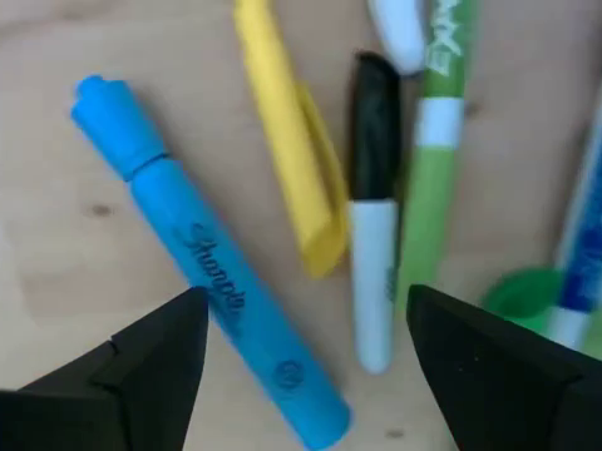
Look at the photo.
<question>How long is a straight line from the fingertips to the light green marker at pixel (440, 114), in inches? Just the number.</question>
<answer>2.3</answer>
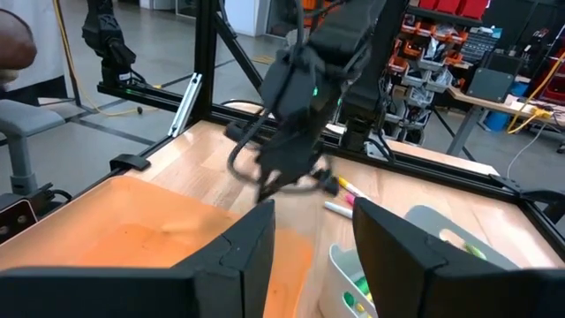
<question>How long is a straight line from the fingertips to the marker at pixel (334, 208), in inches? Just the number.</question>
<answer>14.6</answer>
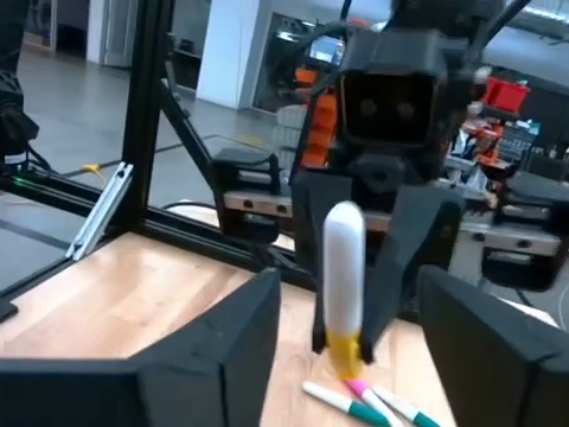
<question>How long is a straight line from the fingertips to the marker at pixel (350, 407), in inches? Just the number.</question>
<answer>12.7</answer>
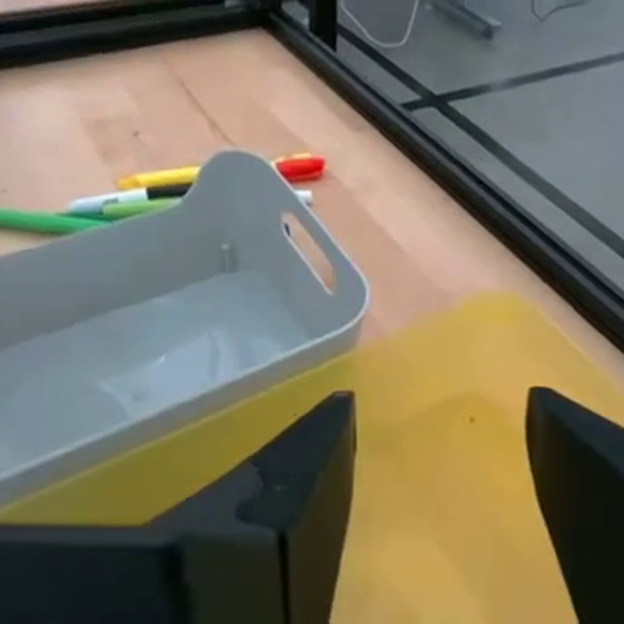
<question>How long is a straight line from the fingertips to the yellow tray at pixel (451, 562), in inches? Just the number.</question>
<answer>6.2</answer>
